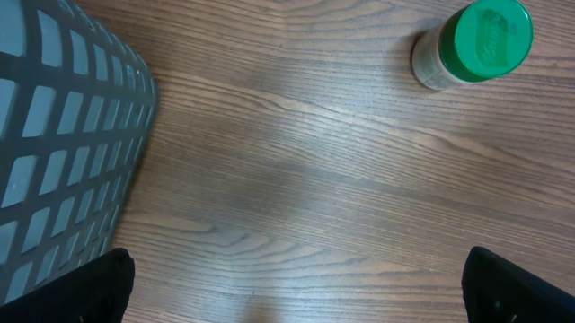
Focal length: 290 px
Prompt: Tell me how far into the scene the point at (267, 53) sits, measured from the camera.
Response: approximately 31.8 centimetres

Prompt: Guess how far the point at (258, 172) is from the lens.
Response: approximately 33.3 centimetres

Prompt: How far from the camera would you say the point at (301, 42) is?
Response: approximately 31.6 centimetres

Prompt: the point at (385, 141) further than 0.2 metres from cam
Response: yes

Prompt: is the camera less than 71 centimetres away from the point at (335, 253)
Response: yes

